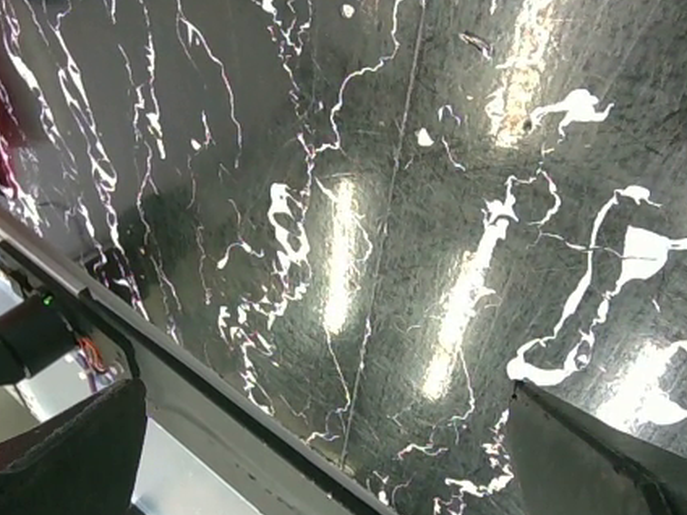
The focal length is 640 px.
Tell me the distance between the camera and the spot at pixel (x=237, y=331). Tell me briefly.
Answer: Estimated at 39.6 cm.
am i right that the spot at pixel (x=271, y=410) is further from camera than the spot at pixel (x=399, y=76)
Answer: Yes.
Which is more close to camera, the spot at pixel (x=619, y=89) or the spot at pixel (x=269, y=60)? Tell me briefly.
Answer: The spot at pixel (x=619, y=89) is nearer the lens.
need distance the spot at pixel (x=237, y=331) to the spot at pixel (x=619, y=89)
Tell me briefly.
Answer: About 27.8 cm, straight-line.
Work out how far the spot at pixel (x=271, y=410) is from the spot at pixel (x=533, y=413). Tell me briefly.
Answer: That's roughly 32.2 cm.
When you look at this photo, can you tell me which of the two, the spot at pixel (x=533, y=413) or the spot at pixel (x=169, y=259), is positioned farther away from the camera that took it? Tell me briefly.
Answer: The spot at pixel (x=169, y=259) is further.
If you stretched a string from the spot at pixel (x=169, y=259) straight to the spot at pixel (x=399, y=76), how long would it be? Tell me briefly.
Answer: It comes to 23.5 cm.
